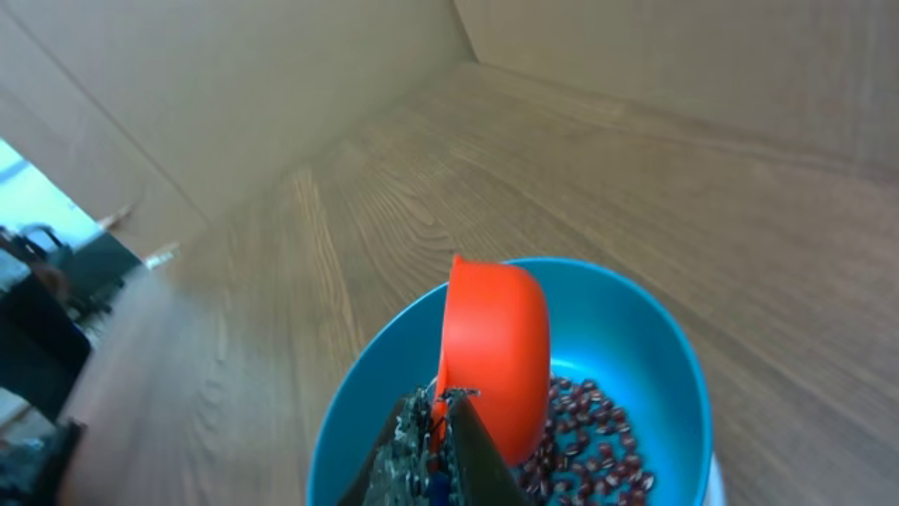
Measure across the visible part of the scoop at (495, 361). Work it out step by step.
Actual span: about 3.0 cm
Opposite edges: (440, 355), (548, 367)
Span in pixels = sqrt((548 - 440)^2 + (367 - 355)^2) = 109 px
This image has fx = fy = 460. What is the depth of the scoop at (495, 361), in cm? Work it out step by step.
Depth = focal length * actual span / span in pixels = 460 * 3.0 / 109 = 12.7 cm
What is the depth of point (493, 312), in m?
0.123
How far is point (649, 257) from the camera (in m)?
0.334
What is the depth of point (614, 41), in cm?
46.5
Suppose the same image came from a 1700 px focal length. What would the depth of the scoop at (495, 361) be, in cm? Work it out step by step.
Depth = focal length * actual span / span in pixels = 1700 * 3.0 / 109 = 46.8 cm
